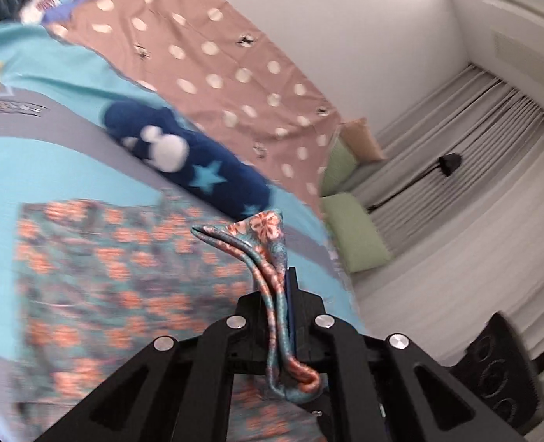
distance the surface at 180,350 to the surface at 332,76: 153.9 centimetres
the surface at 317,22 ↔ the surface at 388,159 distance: 106.8 centimetres
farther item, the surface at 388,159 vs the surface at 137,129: the surface at 388,159
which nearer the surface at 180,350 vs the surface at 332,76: the surface at 180,350
